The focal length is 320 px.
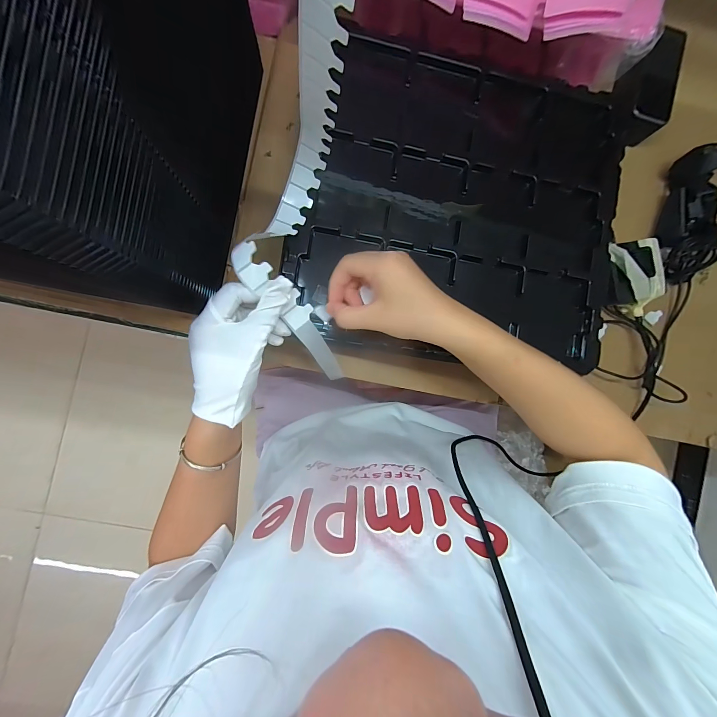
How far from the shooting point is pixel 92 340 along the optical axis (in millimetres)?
1061

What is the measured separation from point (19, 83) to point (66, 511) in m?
1.362

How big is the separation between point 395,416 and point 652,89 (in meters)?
0.584

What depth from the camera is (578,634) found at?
0.630 ft

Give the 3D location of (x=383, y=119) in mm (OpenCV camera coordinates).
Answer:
(28, -267, 357)

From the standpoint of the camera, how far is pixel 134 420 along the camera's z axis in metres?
1.181

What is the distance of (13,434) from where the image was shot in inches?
47.73

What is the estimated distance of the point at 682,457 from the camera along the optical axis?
1153 millimetres

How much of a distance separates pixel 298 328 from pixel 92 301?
0.283m

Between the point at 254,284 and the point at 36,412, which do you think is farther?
the point at 36,412

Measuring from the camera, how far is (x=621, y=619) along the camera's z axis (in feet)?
0.633

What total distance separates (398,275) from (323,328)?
0.364 ft

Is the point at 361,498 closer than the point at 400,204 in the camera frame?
Yes

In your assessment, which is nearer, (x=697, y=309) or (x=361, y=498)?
(x=361, y=498)

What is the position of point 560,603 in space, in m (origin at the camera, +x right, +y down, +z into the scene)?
(0.132, 0.160, 0.208)

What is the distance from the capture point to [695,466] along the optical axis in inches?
44.25

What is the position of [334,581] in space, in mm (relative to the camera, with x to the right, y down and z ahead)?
(-17, 159, 227)

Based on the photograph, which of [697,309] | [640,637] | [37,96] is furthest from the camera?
[697,309]

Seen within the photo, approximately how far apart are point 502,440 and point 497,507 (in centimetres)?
65.1

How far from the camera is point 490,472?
1.207 feet

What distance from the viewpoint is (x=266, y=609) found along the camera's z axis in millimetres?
207

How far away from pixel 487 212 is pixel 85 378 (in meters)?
1.292

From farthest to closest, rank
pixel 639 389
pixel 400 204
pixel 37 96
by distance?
pixel 639 389, pixel 400 204, pixel 37 96
